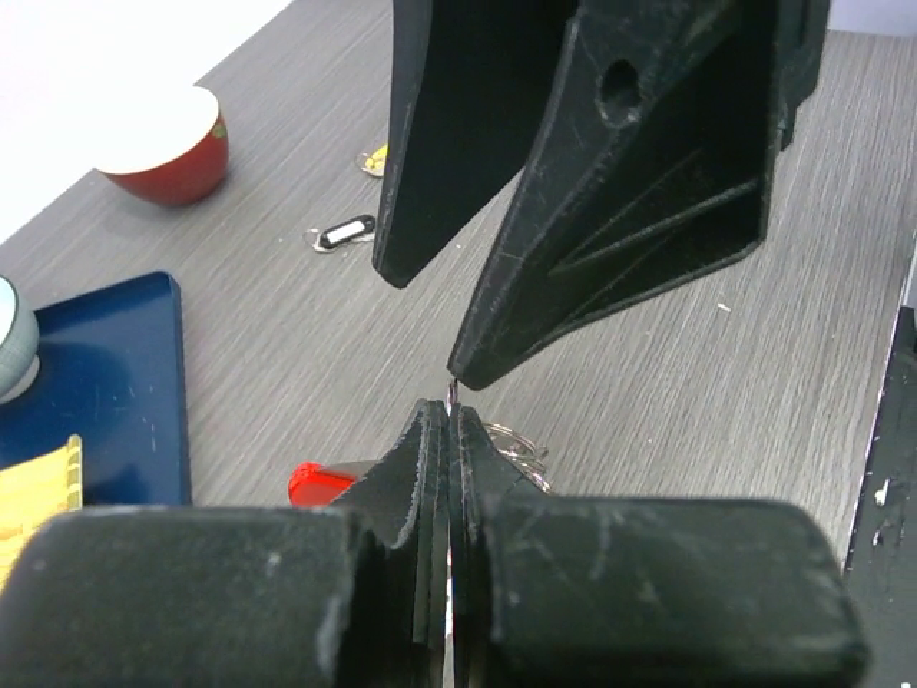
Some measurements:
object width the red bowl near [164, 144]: 10.9 cm
